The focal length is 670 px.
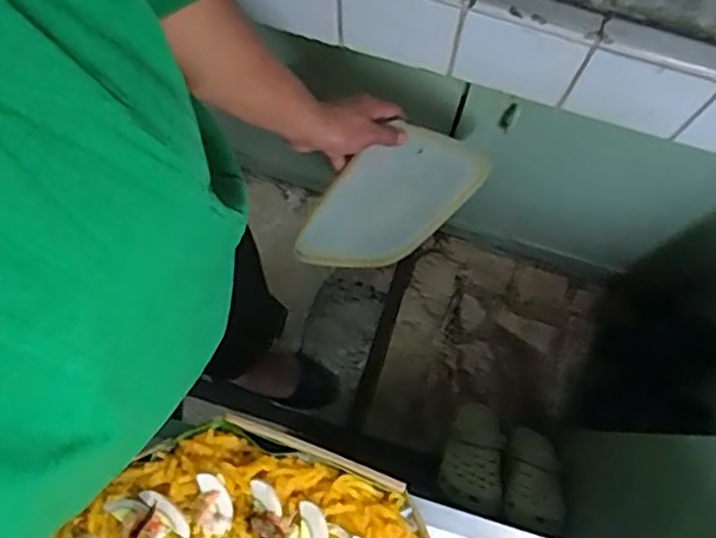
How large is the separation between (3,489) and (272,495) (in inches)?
11.39

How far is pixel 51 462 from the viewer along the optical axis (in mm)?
270

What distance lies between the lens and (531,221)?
123.7 cm

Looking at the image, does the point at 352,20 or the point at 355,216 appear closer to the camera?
the point at 352,20

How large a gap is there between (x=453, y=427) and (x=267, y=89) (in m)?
0.795

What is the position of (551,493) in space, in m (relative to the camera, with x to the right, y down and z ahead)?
(0.308, 0.357, 1.074)

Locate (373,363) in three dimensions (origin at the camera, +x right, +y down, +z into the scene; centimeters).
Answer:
(3.0, 18.1, 128.4)

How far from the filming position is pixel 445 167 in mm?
764

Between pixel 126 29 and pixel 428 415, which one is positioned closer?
pixel 126 29

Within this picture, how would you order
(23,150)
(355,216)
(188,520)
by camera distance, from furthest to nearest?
1. (355,216)
2. (188,520)
3. (23,150)

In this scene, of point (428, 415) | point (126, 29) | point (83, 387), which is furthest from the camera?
point (428, 415)

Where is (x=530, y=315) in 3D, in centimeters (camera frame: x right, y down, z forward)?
(33.9, 9.2, 132.3)

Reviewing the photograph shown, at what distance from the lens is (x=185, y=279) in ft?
0.991

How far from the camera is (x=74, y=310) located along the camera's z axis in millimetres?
248

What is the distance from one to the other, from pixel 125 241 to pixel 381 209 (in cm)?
54.9

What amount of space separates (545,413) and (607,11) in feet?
2.871

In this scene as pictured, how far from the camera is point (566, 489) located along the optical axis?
107.2 cm

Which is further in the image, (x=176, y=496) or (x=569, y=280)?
(x=569, y=280)

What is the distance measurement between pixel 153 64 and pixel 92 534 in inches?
15.15

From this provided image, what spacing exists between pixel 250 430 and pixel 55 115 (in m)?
0.358

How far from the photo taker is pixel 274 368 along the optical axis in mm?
1287

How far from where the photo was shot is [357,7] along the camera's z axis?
617mm

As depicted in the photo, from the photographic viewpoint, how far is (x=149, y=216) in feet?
0.852
